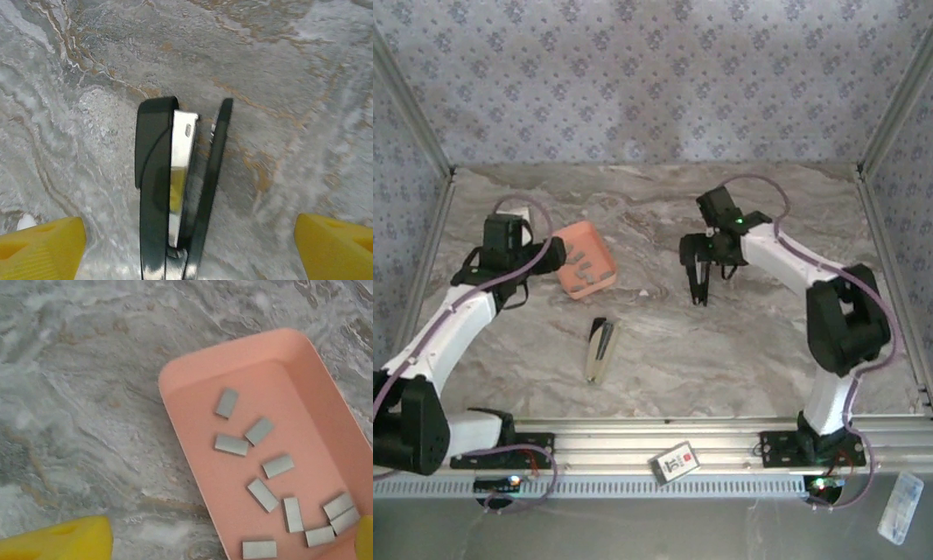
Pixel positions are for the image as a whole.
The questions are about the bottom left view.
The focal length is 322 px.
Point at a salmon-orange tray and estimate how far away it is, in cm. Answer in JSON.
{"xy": [193, 381], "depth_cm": 27.1}
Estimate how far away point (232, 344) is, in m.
0.249
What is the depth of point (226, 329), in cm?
30.4
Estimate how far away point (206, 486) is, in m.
0.247
